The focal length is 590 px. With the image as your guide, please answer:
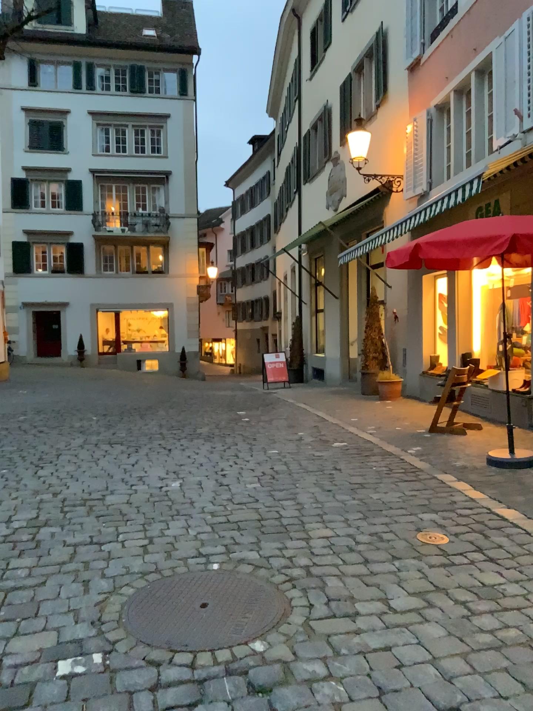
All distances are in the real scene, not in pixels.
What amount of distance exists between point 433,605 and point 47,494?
2.89m

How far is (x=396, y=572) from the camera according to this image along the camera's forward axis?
3041mm

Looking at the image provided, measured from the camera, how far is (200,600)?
8.92 ft

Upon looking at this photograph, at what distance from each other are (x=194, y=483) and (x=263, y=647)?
241 centimetres

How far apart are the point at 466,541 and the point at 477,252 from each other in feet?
7.56

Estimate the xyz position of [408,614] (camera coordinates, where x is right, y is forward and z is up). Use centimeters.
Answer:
(63, 262, -118)

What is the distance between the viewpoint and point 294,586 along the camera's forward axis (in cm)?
286

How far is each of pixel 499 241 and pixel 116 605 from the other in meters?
3.63

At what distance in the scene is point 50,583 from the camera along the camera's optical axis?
9.55ft

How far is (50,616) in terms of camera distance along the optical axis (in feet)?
8.52

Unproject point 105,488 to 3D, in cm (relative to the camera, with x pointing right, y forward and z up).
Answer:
(-122, 450, -107)

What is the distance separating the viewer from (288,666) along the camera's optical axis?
2.22m

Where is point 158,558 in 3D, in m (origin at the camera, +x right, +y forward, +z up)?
(-0.58, 3.20, -1.14)

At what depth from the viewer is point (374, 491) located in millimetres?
4453

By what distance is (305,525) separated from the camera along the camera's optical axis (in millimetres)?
3725

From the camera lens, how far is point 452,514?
394 cm
